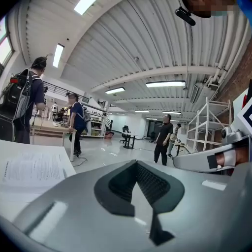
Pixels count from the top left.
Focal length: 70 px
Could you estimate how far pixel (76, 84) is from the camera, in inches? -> 142.2 inches
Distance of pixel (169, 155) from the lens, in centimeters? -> 335.4 centimeters
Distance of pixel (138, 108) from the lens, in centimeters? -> 526.3 centimeters
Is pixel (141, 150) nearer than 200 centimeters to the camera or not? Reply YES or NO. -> NO
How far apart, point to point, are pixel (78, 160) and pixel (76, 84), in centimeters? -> 409.6 centimeters
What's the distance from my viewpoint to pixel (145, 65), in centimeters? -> 180.5 centimeters
